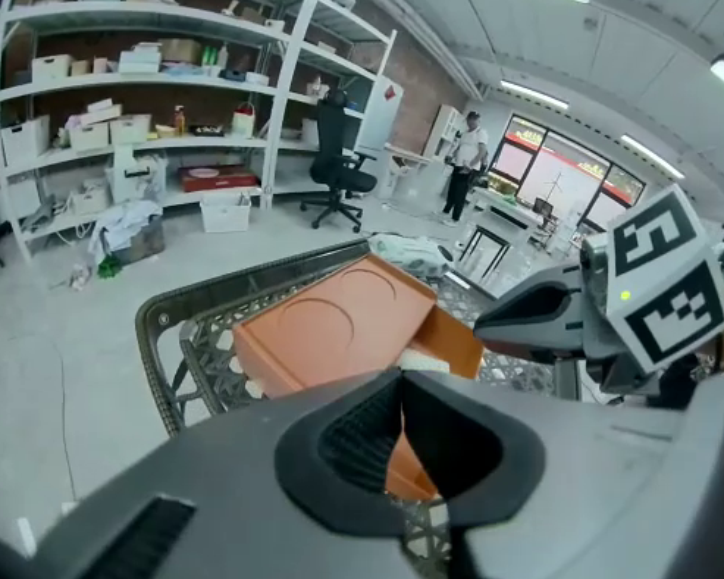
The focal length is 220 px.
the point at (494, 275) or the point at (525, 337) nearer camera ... The point at (525, 337).
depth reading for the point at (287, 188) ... 2.11 metres.
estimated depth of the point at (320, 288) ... 0.30 metres.
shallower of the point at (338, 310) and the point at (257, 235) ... The point at (338, 310).
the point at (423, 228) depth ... 2.68 metres.
